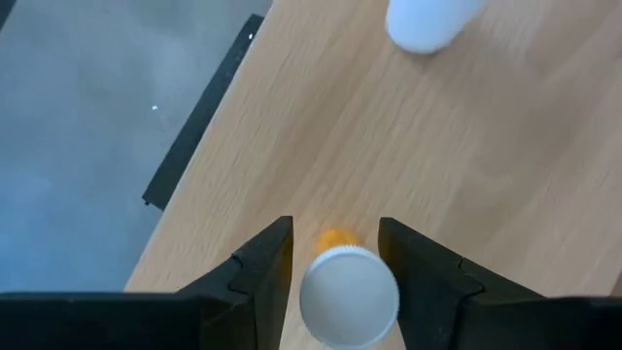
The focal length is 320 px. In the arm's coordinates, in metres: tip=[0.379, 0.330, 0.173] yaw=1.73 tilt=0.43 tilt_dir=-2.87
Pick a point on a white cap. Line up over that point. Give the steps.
White cap: pixel (347, 291)
Going straight down, the gripper lands at: (342, 232)
Offset right in the picture ≈ 0.000 m
Offset up in the picture ≈ -0.011 m
Picture right, in the arm's axes = (cos(yaw), sin(yaw)) = (cos(1.73), sin(1.73)) = (-0.159, 0.987)
Picture up, in the arm's axes = (-sin(yaw), cos(yaw)) = (-0.987, -0.159)
Move = offset right · picture right + offset up · picture up = 0.000 · (-0.159, 0.987) + (-0.011) · (-0.987, -0.159) = (0.011, 0.002) m
Goal = tip + move = (0.379, 0.330) + (0.011, 0.002) = (0.390, 0.332) m
Length of the move = √(0.011² + 0.002²) = 0.011 m
Lined up already (within 0.02 m)? 0.011 < 0.02, so yes
